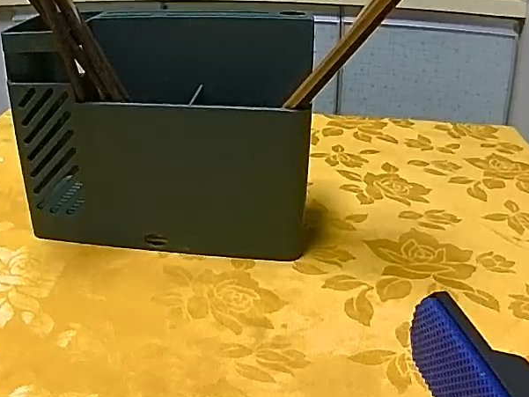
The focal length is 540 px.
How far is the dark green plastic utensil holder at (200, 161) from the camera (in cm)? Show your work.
True span: about 17.1 cm
Opposite edges: (153, 249), (158, 12)
Apparent span = sqrt((158 - 153)^2 + (249 - 12)^2) = 237 px
Depth = focal length * true span / apparent span = 540 * 17.1 / 237 = 39.0 cm
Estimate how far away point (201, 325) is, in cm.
32.0
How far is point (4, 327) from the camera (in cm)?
31.7
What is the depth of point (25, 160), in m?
0.39
